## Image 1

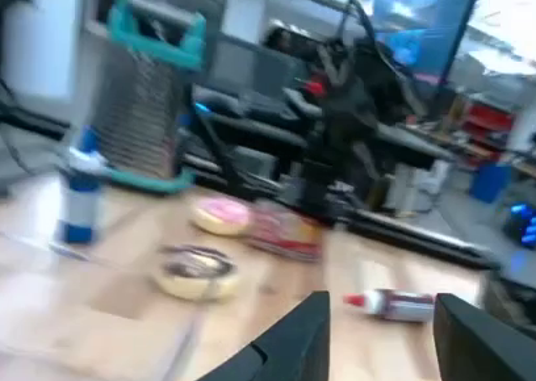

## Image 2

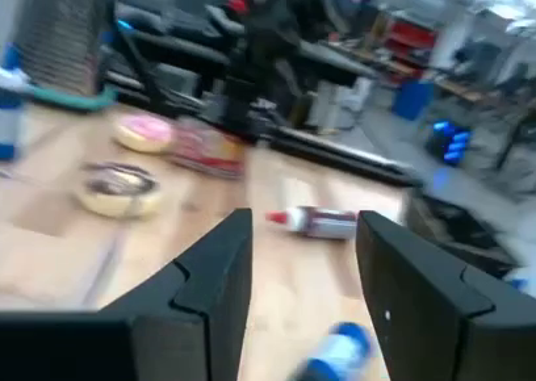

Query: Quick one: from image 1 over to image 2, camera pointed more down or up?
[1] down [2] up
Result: 1
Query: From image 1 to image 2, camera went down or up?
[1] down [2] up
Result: 1
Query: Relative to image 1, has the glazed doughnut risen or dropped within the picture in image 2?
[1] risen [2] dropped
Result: 1
